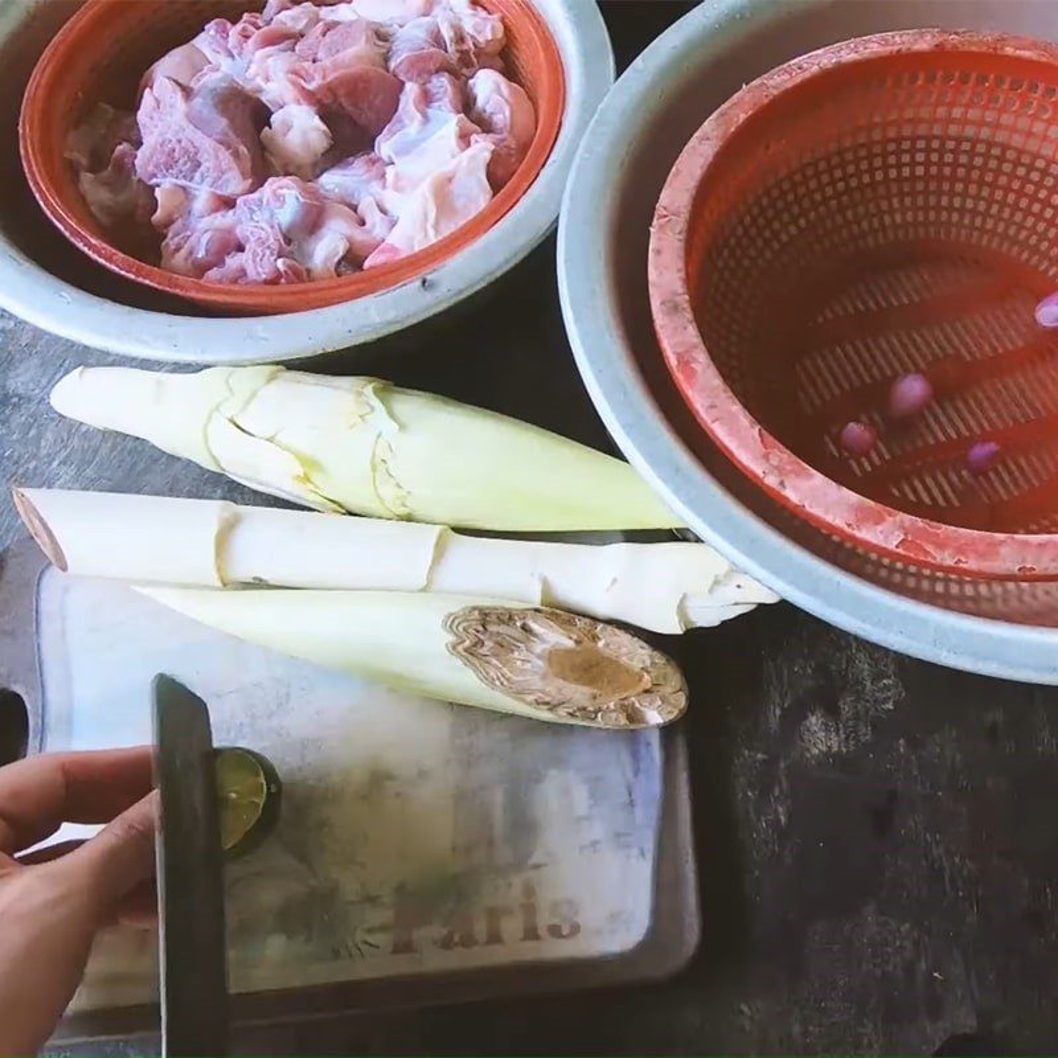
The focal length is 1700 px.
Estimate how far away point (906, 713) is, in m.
0.64
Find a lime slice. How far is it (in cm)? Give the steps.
Location: (245, 799)
Endpoints: (244, 749), (246, 852)
Span in the image = √((246 - 244)² + (852 - 749)²) = 103 px
Real span ≈ 3.8 cm
Distance from the camera = focal length · real span / span in the image = 1700 · 3.8 / 103 = 62.7 cm
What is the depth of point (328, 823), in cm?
63.0
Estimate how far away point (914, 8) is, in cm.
68.1
